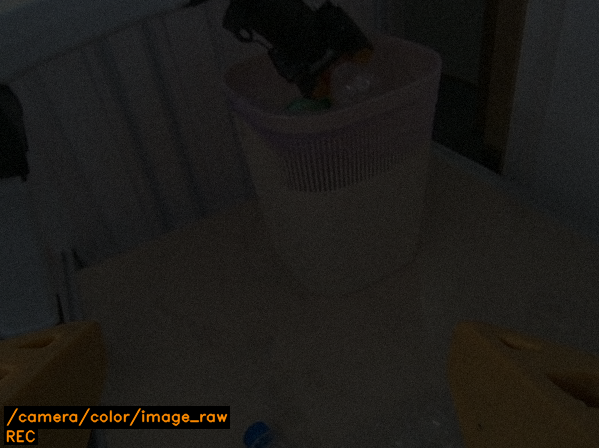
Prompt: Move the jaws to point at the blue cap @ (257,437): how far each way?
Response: left: 1.9 cm, down: 37.6 cm

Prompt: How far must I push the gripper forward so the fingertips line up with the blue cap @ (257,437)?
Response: about 22.5 cm

